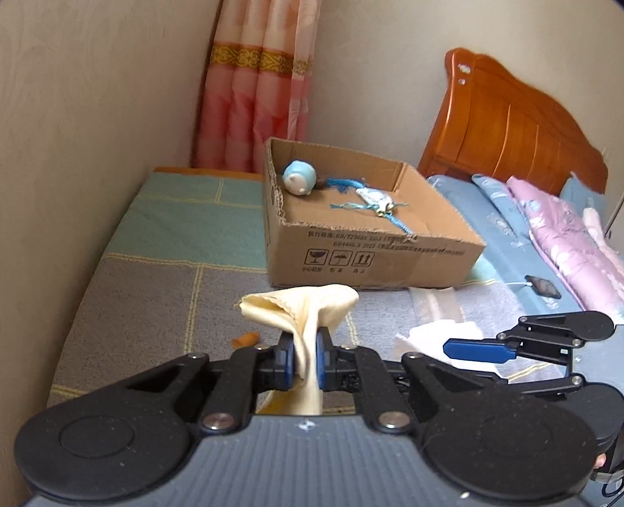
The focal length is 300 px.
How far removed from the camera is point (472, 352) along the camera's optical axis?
19.2 centimetres

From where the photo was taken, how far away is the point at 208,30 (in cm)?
56.3

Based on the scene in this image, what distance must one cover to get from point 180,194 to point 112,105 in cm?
16.5

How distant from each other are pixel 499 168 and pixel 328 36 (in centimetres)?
97.4

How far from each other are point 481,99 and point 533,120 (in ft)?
1.333

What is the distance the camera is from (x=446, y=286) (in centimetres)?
34.6

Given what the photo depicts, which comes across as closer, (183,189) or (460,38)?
(183,189)

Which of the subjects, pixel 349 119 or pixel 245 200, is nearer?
pixel 245 200

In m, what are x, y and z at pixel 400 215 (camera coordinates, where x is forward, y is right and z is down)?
(0.452, 0.139, -0.059)

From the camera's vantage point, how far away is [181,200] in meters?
0.370

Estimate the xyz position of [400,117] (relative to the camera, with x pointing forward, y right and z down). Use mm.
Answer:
(1201, 399, -611)

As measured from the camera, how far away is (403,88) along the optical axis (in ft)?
3.663

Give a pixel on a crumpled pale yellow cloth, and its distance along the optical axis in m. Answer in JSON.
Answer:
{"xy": [305, 309], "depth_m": 0.150}

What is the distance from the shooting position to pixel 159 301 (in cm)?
24.2

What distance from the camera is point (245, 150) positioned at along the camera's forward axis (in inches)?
31.30

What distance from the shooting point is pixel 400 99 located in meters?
1.149

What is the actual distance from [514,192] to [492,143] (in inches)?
11.35

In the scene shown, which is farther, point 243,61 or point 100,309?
point 243,61
